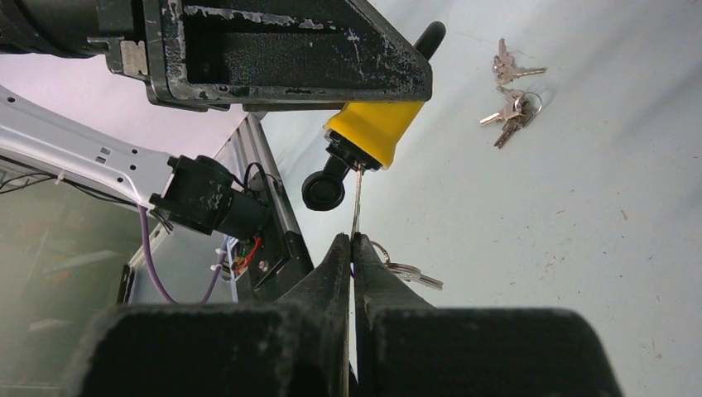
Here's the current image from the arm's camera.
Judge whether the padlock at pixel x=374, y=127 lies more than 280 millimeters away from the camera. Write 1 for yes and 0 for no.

0

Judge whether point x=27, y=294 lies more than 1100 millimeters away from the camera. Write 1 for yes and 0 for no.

1

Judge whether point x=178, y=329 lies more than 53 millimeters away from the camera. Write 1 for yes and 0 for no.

0

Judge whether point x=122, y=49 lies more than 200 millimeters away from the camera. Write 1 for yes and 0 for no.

0

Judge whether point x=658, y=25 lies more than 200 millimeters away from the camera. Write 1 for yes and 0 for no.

1

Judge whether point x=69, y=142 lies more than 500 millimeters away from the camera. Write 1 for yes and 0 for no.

0

